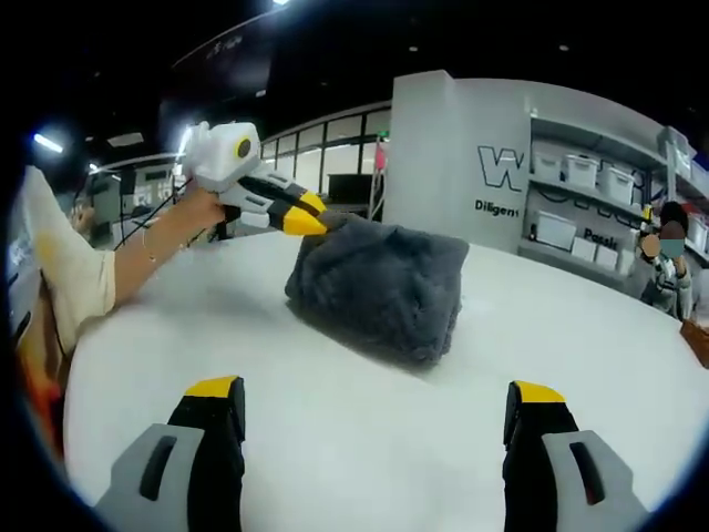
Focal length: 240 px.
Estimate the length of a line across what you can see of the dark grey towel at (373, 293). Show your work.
Physical size ~ 12.9 cm
Endpoints: (363, 342), (388, 226)
Size in the image = sqrt((388 - 363)**2 + (342 - 226)**2) = 119 px
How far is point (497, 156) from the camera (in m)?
2.000
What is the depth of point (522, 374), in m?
0.203
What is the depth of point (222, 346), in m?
0.218
